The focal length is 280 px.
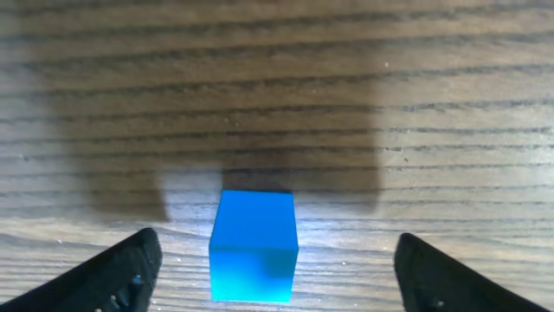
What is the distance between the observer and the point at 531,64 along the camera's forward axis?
0.280 ft

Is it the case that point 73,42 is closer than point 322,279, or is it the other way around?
point 73,42

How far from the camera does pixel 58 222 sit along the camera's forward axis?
108 millimetres

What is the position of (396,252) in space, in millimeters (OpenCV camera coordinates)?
(41, 32, 96)

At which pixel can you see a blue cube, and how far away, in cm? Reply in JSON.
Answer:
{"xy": [255, 247], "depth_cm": 8.2}

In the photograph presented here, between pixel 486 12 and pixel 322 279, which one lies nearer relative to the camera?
pixel 486 12

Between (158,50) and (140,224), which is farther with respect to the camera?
(140,224)

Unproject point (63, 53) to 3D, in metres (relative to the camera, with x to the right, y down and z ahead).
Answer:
(-0.061, -0.030, 0.080)

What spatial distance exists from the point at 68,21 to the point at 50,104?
1.07 inches

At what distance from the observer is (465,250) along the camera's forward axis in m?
0.12

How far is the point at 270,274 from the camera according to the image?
0.287ft

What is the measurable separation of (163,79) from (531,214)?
147 millimetres

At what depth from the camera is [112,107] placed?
0.288 ft

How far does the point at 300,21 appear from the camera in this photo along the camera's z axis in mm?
77

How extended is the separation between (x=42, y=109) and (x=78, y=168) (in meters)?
0.02

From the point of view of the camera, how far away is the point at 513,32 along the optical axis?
0.08 m

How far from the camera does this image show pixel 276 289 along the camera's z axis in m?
0.09
